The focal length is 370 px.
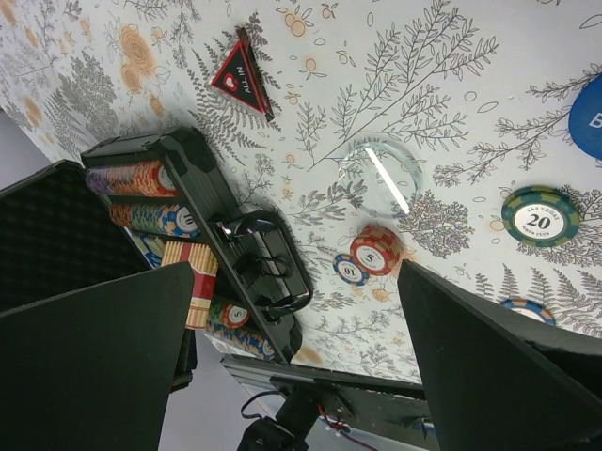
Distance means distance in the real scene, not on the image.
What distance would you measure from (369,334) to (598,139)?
0.303 m

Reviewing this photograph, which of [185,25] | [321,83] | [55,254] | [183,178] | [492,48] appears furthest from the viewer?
[55,254]

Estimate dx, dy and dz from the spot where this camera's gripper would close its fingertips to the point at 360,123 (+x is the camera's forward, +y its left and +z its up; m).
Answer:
(0.111, -0.045, 0.091)

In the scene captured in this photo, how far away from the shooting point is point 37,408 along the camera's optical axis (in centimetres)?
6.3

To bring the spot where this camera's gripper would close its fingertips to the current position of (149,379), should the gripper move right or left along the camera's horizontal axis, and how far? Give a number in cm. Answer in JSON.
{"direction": "left", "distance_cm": 4.1}

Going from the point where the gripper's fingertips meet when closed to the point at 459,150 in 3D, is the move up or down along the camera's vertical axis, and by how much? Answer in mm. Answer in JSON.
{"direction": "up", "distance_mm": 65}

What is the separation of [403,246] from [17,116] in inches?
28.63

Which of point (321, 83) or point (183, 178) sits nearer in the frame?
point (321, 83)

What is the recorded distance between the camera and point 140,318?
9.6cm

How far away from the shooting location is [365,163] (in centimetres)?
27.3

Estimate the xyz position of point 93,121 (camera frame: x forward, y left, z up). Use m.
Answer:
(0.497, 0.280, 0.143)

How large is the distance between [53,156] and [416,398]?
0.729 m

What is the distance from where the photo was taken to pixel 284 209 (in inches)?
14.67

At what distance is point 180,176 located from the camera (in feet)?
1.142

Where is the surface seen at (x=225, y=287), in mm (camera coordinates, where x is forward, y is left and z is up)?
(468, 94, -78)

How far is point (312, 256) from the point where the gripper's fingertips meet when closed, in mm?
246

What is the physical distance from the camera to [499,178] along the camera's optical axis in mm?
226

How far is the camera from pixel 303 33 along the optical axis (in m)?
0.243

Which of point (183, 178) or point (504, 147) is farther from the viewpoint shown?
point (183, 178)

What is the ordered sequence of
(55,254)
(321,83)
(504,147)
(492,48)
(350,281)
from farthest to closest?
(55,254) > (350,281) > (321,83) > (504,147) > (492,48)

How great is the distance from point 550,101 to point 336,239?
8.13 inches

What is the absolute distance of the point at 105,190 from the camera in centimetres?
43.3

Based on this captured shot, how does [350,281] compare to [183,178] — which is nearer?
[183,178]

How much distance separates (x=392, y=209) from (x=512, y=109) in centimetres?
10.9

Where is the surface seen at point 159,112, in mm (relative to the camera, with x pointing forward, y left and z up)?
(395, 151, 123)

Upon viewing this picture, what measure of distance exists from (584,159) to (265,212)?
25.8cm

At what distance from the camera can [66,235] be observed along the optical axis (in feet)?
1.607
